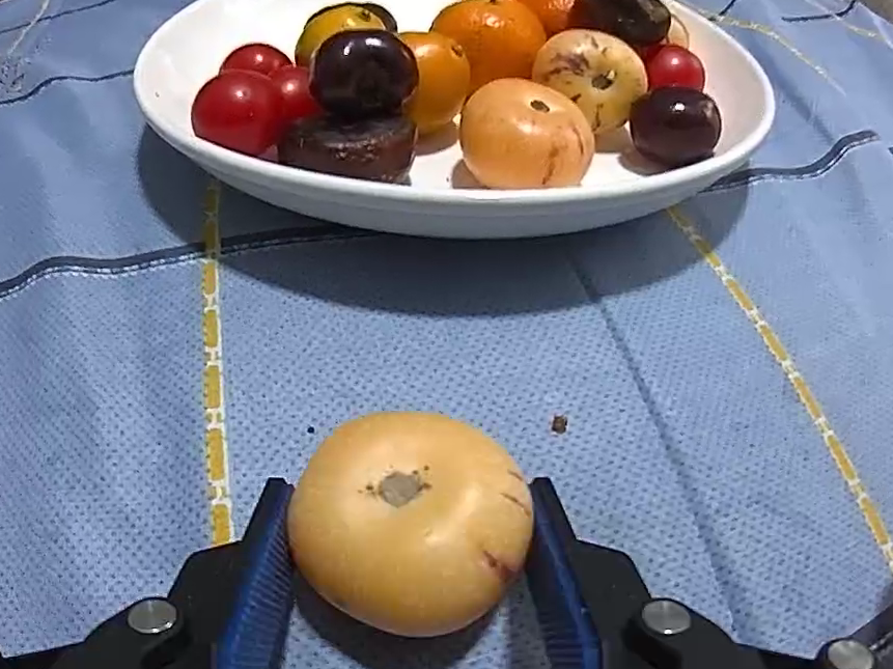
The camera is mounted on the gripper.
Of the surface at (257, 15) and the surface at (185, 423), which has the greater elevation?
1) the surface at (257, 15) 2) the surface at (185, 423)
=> 1)
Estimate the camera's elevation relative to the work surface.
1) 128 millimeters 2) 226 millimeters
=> 1)
